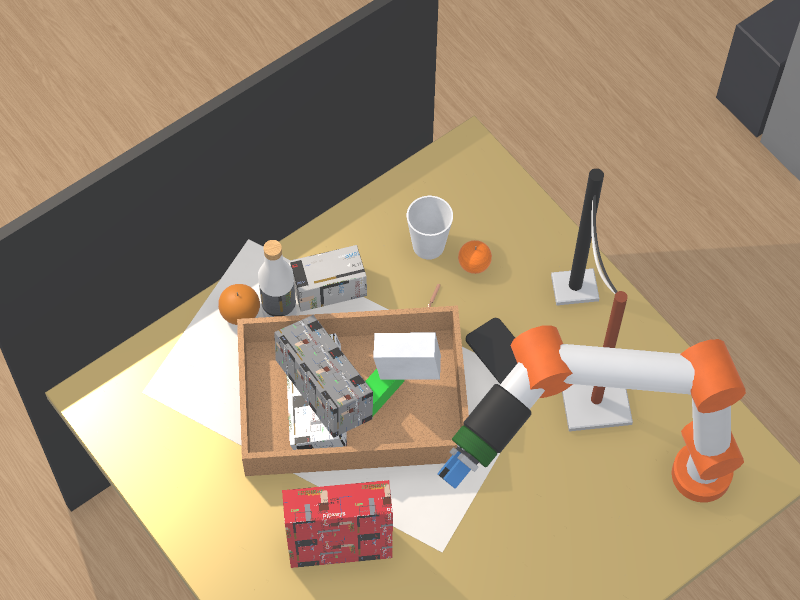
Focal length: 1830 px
Measured in 3D, the distance from the cup seen at (429, 225) to the spot at (526, 412) is 65 cm.
Measured in 3D, the distance from the box seen at (338, 523) to the bottle seen at (276, 283) is 46 cm.
Measured in 3D, the distance from the spot at (472, 400) to the spot at (41, 436) is 93 cm.
Measured in 3D, the distance from the spot at (673, 525) to the spot at (4, 177) is 199 cm.
Measured in 3D, the distance from the spot at (343, 360) to the spot at (308, 407) is 11 cm.
